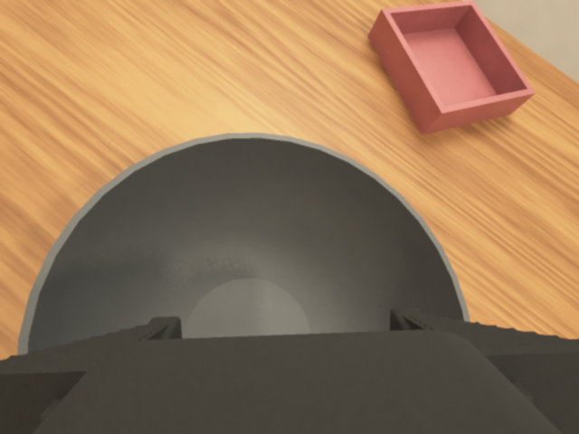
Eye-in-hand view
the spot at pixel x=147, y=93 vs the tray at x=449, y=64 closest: spot at pixel x=147, y=93
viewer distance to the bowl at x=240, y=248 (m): 0.23
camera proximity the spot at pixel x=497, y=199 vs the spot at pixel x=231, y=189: spot at pixel x=231, y=189
